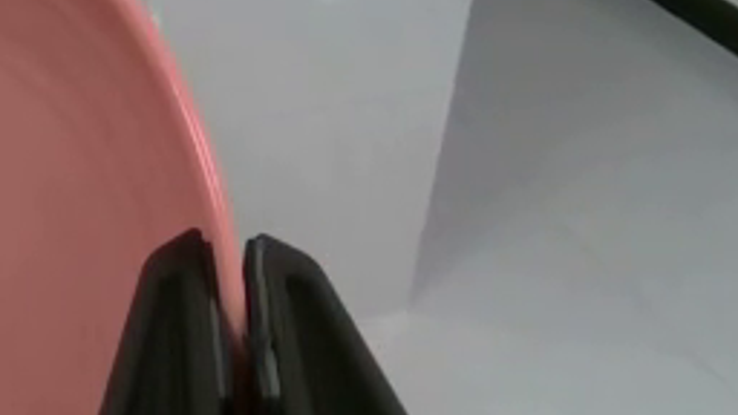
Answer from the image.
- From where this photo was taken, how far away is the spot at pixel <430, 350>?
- 4.3ft
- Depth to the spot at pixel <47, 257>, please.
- 0.5ft
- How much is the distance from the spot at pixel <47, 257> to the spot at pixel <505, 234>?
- 4.5ft
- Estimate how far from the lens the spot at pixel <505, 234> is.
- 4.9ft
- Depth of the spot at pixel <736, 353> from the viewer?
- 4.5ft
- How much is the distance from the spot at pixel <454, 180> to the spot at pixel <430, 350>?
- 1.2ft
